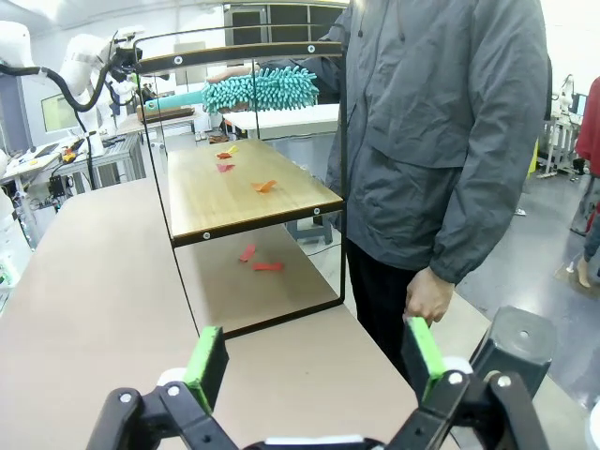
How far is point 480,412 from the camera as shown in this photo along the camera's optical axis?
0.086 meters

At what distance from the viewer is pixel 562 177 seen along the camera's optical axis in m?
3.142

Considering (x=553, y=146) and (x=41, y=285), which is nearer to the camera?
(x=41, y=285)

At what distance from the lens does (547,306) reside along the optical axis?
142.9 cm

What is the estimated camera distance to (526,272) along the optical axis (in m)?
1.707

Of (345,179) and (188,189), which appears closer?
(345,179)

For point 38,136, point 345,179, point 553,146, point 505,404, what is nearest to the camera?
point 505,404

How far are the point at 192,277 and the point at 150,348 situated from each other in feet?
0.548

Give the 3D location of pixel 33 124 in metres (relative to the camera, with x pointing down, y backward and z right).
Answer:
(-1.902, -4.341, -4.674)

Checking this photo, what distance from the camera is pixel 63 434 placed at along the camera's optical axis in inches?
10.70

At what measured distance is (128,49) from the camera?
704mm

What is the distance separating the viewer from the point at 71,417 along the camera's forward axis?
29.4 cm

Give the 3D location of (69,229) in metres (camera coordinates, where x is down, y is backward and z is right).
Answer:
(-0.010, -0.742, -0.606)

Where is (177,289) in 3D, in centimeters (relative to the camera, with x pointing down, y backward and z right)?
(9.2, -52.2, -20.1)

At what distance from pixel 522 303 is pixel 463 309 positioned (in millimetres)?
335

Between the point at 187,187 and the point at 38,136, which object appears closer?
the point at 187,187

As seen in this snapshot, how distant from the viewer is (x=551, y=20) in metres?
3.661

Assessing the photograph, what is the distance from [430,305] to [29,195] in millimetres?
2720

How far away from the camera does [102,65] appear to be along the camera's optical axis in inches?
28.58

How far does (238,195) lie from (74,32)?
21.250 feet

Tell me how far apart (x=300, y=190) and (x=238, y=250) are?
240 millimetres

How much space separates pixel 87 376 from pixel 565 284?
2202 mm

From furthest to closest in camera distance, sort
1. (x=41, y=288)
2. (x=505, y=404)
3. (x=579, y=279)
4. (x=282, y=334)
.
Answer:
1. (x=579, y=279)
2. (x=41, y=288)
3. (x=282, y=334)
4. (x=505, y=404)
